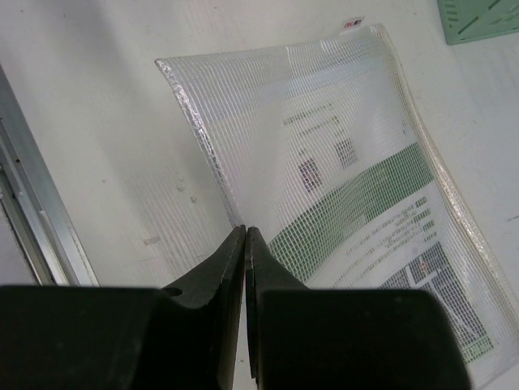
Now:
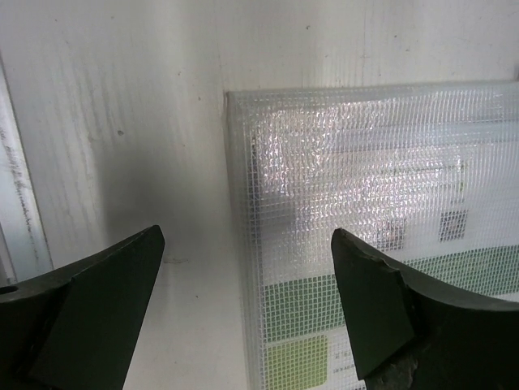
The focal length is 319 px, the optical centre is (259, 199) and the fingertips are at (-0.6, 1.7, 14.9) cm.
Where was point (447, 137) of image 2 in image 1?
[310, 84]
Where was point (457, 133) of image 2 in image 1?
[315, 80]
